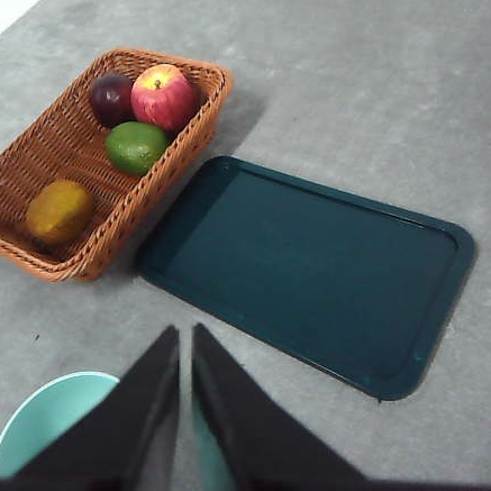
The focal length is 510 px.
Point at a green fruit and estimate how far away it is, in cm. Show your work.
Pixel: (136, 145)
Edge pixels: (118, 167), (150, 124)
Size in the image = √((150 - 118)² + (167 - 124)²) = 54 px
Actual size ≈ 5.6 cm
Depth = focal length · actual size / size in the image = 510 · 5.6 / 54 = 52.9 cm
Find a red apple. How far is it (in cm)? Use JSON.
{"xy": [163, 96], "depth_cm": 52.2}
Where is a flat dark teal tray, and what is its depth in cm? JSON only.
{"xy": [309, 272], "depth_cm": 43.7}
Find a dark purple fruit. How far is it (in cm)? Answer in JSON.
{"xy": [111, 96], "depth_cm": 56.0}
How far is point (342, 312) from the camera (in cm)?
40.9
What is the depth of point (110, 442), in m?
0.07
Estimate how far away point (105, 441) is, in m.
0.07
